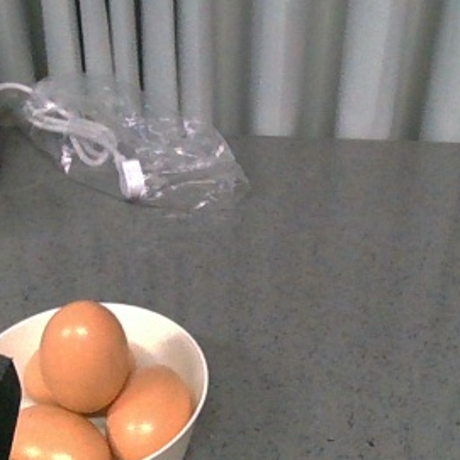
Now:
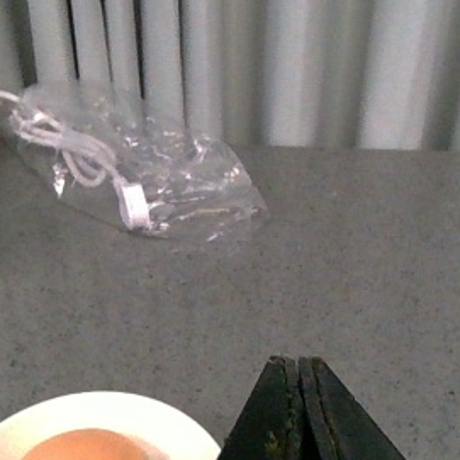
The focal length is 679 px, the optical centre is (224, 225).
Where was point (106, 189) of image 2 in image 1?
[107, 166]
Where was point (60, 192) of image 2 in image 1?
[67, 169]
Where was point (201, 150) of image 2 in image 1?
[191, 131]
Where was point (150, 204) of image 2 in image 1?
[145, 175]
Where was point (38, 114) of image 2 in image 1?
[48, 104]
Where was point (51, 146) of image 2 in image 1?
[60, 132]
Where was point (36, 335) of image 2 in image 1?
[46, 277]
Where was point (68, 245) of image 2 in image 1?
[74, 211]
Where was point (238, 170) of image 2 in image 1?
[223, 149]
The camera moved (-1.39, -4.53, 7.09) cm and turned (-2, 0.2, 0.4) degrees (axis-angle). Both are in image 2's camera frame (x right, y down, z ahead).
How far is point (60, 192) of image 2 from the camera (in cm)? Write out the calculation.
Same point in image 1: (67, 169)
Lens distortion: small
Corrected for the turn = (67, 169) rotated by (2, -0.2, -0.4) degrees = (63, 146)
Parallax in y = 146 - 192 = -46 px
Pixels from centre = 146 - 225 = -79 px
Depth = (focal length · move down - pixels from centre · move ahead) / parallax = (679 · (-4.53) - (-79) · 7.09) / (-46) = (-3075.87 - (-560.11)) / (-46) = -2515.76 / (-46) = 54.7 cm
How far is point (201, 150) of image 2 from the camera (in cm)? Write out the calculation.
Same point in image 1: (191, 131)
Lens distortion: small
Corrected for the turn = (191, 131) rotated by (2, -0.2, -0.4) degrees = (188, 107)
Parallax in y = 107 - 150 = -43 px
Pixels from centre = 107 - 225 = -118 px
Depth = (focal length · move down - pixels from centre · move ahead) / parallax = (679 · (-4.53) - (-118) · 7.09) / (-43) = (-3075.87 - (-836.62)) / (-43) = -2239.25 / (-43) = 52.1 cm
